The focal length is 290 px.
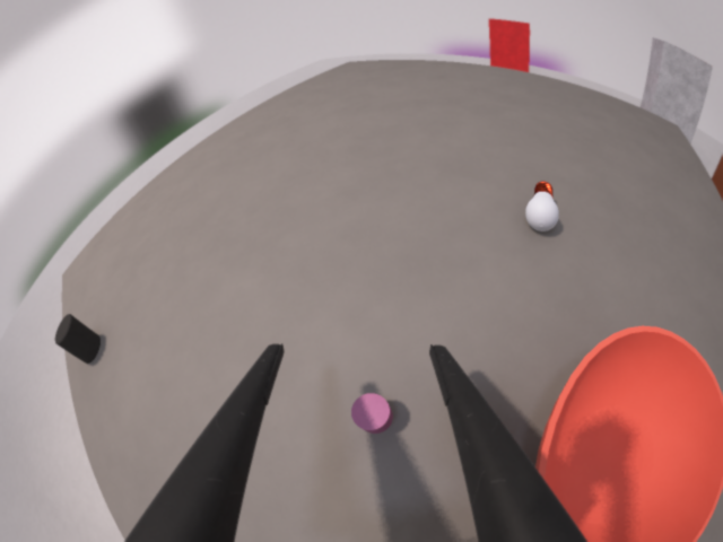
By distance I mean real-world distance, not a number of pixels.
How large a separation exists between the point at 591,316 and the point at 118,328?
0.41 meters

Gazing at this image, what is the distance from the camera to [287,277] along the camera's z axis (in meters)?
0.21

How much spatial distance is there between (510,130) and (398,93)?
230mm

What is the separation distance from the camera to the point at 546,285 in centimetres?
16.4

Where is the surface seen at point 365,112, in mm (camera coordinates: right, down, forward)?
(6, -245, 395)

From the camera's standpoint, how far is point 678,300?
123 millimetres

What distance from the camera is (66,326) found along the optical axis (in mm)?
172

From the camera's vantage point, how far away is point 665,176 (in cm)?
20.2

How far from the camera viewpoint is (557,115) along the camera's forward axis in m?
0.32

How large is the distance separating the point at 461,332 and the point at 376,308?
0.06 metres

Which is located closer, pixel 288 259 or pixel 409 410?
pixel 409 410

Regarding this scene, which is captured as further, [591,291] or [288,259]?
[288,259]

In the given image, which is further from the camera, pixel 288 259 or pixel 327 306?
pixel 288 259

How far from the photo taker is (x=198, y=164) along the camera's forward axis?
0.42 metres

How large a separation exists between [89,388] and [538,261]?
1.367 ft

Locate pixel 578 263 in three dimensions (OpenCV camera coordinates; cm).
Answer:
(15.9, -0.5, 16.7)

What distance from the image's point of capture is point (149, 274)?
25.7 centimetres
